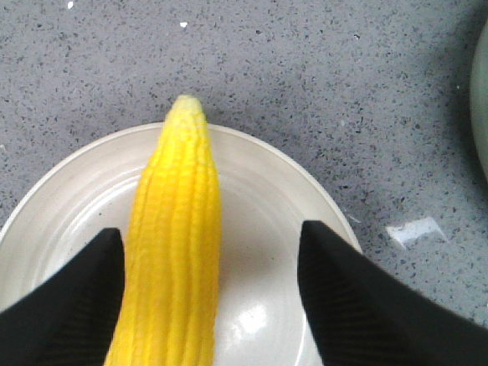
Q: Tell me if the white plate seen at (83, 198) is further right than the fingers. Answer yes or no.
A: no
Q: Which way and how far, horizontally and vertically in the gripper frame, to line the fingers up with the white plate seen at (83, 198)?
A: left 6.9 centimetres / down 3.9 centimetres
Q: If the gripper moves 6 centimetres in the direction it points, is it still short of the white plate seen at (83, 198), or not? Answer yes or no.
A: yes
